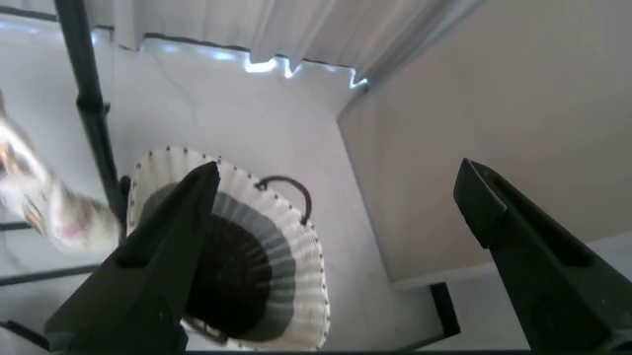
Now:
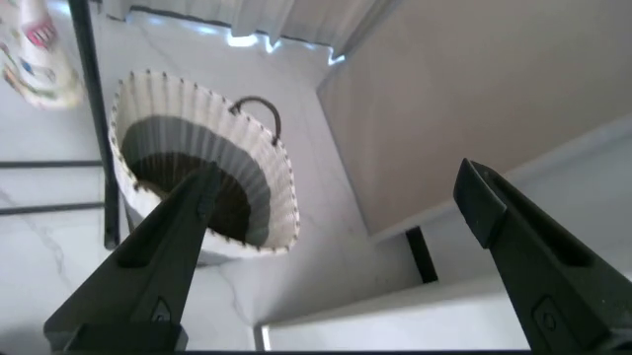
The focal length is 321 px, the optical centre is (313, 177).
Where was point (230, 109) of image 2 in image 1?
[256, 185]
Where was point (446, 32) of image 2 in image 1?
[489, 82]
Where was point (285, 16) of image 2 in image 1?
[308, 43]
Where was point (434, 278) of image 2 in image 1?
[457, 331]
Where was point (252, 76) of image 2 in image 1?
[271, 106]
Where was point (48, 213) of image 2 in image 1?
[60, 277]
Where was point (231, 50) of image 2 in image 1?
[249, 77]
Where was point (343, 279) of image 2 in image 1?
[362, 331]
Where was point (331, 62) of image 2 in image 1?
[353, 85]
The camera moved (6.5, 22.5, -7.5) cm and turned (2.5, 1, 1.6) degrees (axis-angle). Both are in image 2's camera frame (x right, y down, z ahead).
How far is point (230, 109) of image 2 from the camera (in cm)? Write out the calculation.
In image 1: (256, 185)
Lens distortion: small
With the camera's turn undone = (256, 185) rotated by (-2.5, -1, -1.6) degrees = (251, 201)
Shift in y = 201 − 109 = 92 px
Pixels from centre = 201 − 177 = 24 px
Depth = (focal length × move down − pixels from centre × move ahead) ÷ shift = (321 × 22.5 − 24 × (-7.5)) ÷ 92 = (7222.5 − (-180)) ÷ 92 = 7402.5 ÷ 92 = 80.5 cm
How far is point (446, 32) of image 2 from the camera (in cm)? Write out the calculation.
In image 1: (489, 82)
Lens distortion: small
With the camera's turn undone = (489, 82) rotated by (-2.5, -1, -1.6) degrees = (477, 93)
Shift in y = 93 − 32 = 61 px
Pixels from centre = 93 − 177 = -84 px
Depth = (focal length × move down − pixels from centre × move ahead) ÷ shift = (321 × 22.5 − (-84) × (-7.5)) ÷ 61 = (7222.5 − 630) ÷ 61 = 6592.5 ÷ 61 = 108.1 cm
